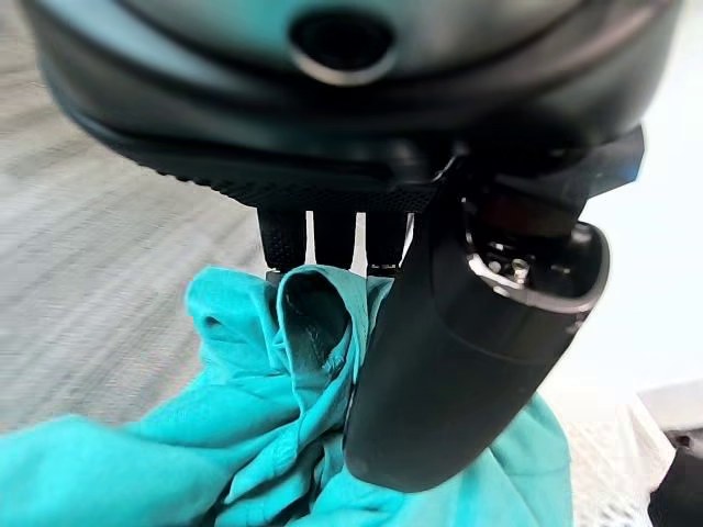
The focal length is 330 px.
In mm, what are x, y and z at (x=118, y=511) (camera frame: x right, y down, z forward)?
(-61, 58, 81)

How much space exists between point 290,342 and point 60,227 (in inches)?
24.45

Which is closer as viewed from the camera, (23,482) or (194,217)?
(23,482)

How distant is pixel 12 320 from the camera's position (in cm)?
43.6

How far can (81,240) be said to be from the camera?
0.523 metres

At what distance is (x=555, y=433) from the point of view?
114 millimetres

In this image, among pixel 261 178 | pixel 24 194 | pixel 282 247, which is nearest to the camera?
pixel 261 178

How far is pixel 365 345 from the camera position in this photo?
0.090 meters

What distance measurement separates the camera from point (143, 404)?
49.2 cm

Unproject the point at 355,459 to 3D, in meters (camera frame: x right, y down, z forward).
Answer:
(-0.003, 0.048, 0.088)

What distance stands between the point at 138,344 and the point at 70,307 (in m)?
0.103

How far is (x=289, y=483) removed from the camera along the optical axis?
0.094 m

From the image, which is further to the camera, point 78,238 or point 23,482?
point 78,238

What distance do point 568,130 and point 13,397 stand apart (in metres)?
0.621

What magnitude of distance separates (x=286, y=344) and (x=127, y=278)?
1.895 feet

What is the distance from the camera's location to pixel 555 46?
41 millimetres

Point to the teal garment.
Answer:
[254, 406]

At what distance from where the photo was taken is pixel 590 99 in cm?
4.7
